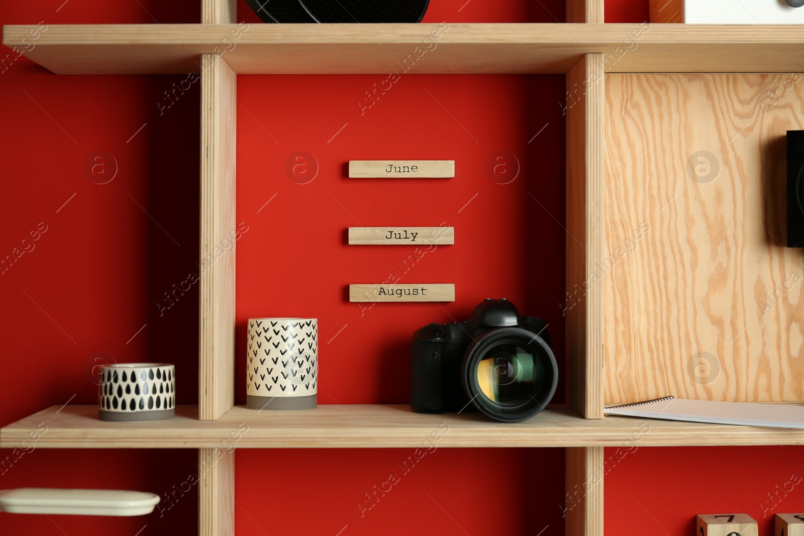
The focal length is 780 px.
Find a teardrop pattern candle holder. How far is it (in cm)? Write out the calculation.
Pixel: (136, 391)
Opposite edges: (98, 395), (175, 389)
Size in pixels = √((175 - 98)² + (395 - 389)²) = 77 px
Real size ≈ 7.5 cm
Depth = focal length × real size / size in pixels = 780 × 7.5 / 77 = 76.0 cm
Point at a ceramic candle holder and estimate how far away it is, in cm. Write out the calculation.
Pixel: (282, 363)
Opposite edges: (279, 409), (285, 318)
Size in pixels = √((285 - 279)² + (409 - 318)²) = 91 px
Real size ≈ 9.3 cm
Depth = focal length × real size / size in pixels = 780 × 9.3 / 91 = 79.7 cm
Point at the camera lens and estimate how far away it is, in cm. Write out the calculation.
Pixel: (510, 373)
Opposite edges: (466, 352), (553, 395)
Size in pixels = √((553 - 466)² + (395 - 352)²) = 97 px
Real size ≈ 9.2 cm
Depth = focal length × real size / size in pixels = 780 × 9.2 / 97 = 74.0 cm
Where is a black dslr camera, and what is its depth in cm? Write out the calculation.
Pixel: (484, 365)
Opposite edges: (410, 369), (555, 360)
Size in pixels = √((555 - 410)² + (369 - 360)²) = 145 px
Real size ≈ 14.1 cm
Depth = focal length × real size / size in pixels = 780 × 14.1 / 145 = 75.8 cm
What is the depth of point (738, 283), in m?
0.867
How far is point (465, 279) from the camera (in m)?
0.876
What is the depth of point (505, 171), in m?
0.881
